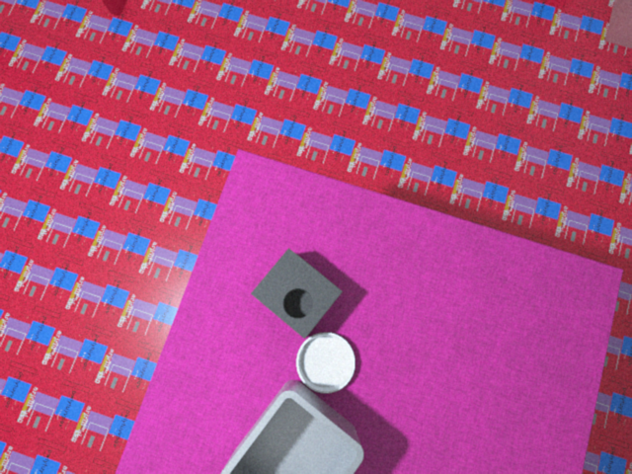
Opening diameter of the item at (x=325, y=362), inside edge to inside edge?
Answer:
85 mm
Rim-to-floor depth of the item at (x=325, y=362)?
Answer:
15 mm
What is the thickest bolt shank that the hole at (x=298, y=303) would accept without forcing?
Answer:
44 mm
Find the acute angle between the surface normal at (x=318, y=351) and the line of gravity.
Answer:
0°
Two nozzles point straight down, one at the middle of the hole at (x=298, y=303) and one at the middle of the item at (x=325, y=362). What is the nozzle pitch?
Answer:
98 mm
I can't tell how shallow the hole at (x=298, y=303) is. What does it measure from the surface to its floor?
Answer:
38 mm
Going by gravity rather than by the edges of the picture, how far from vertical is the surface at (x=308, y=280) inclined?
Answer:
90°
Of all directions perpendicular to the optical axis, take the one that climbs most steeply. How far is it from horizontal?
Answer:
10°
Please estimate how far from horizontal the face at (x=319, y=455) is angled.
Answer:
0°
